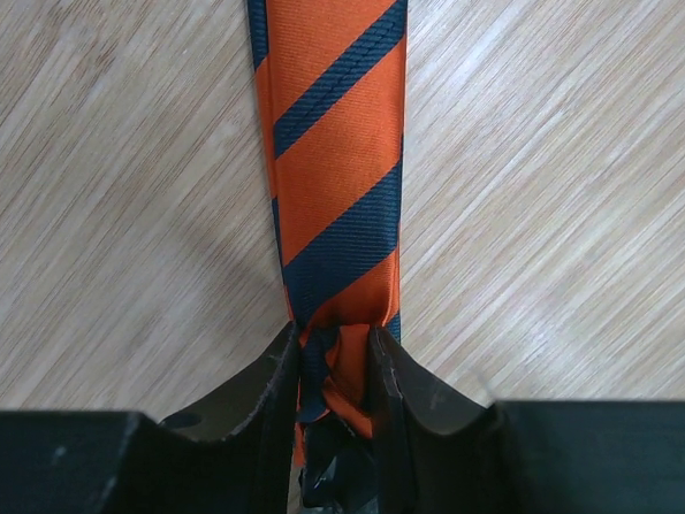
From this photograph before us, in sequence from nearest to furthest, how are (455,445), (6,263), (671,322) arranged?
(455,445), (6,263), (671,322)

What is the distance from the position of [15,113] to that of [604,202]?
18.0 centimetres

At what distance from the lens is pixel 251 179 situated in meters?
0.13

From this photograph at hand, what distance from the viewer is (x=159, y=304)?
0.14 metres

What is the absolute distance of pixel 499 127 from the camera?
0.456 feet

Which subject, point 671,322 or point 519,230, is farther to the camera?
point 671,322

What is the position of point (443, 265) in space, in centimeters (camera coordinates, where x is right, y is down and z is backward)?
(3.5, 0.3, -15.4)

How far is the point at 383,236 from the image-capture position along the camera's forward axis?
137mm

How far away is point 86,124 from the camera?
117 mm

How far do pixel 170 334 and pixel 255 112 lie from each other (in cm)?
7.4

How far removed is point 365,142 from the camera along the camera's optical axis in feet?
0.42

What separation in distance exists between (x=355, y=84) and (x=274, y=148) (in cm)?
2.8

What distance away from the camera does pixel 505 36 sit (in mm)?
129

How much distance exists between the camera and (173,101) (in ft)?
0.39

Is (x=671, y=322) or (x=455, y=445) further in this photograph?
(x=671, y=322)

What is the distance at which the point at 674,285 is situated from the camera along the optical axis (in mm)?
179

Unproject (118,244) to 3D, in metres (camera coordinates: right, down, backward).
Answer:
(-0.064, -0.004, -0.130)

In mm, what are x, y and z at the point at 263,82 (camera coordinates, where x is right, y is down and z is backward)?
(-21, -46, -120)

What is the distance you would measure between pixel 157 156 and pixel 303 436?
3.70 inches

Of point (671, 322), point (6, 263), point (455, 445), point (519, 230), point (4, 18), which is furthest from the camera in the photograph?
point (671, 322)

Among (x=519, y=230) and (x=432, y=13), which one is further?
(x=519, y=230)

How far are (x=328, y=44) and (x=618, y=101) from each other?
96 mm

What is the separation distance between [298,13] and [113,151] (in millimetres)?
60
